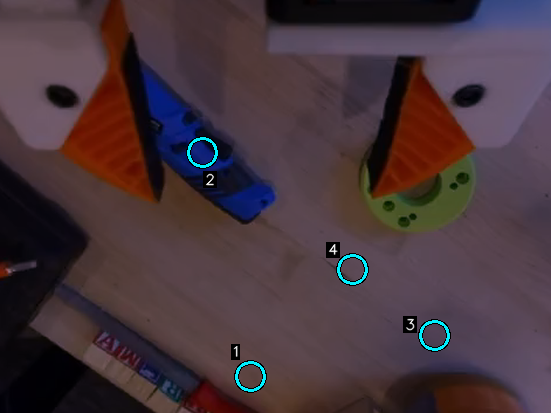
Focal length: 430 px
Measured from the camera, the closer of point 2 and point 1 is point 2.
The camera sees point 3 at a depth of 418 mm.
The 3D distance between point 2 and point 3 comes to 282 mm.
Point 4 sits 410 mm from the camera.
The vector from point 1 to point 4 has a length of 184 mm.
